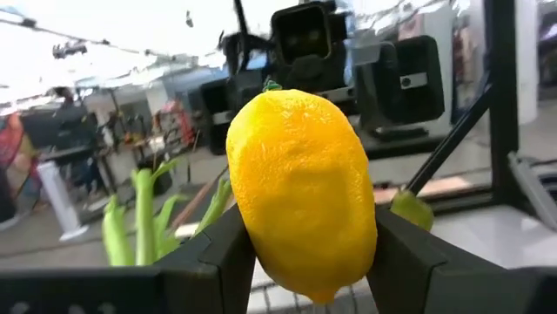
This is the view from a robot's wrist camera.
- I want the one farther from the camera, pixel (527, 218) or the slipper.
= Slipper not found
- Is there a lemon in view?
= Yes
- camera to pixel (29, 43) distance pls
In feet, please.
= 11.2
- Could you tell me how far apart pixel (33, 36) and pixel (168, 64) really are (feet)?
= 5.0
